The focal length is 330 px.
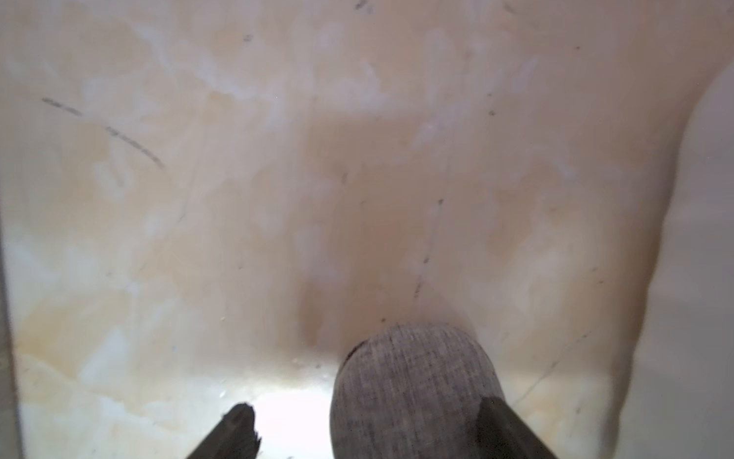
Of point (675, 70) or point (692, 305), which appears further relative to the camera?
point (675, 70)

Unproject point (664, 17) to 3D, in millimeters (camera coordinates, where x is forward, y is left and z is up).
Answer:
(121, -105, 69)

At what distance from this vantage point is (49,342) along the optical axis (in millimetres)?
119

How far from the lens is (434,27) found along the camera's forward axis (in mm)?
119

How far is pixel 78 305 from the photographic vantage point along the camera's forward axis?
0.389 ft

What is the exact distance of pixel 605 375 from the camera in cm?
12.5

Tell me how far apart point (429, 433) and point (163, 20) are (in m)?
0.153

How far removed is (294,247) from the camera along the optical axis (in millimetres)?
120

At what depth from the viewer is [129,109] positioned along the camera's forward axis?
117mm

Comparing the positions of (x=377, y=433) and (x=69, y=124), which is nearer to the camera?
(x=377, y=433)

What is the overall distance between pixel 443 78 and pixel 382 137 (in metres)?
0.029

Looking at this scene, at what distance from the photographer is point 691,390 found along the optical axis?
0.089 metres

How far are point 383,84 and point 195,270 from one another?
0.302 feet

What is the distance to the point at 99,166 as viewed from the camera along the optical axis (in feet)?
0.385

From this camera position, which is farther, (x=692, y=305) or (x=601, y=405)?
(x=601, y=405)

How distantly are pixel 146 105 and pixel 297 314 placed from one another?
88mm

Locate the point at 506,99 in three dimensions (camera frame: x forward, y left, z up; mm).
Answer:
(121, -49, 43)

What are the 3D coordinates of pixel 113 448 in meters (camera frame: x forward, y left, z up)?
(0.121, 0.097, -0.078)

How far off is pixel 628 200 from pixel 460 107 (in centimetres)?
6.9

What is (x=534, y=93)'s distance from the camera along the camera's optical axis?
12.1 centimetres

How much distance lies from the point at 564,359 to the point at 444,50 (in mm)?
115
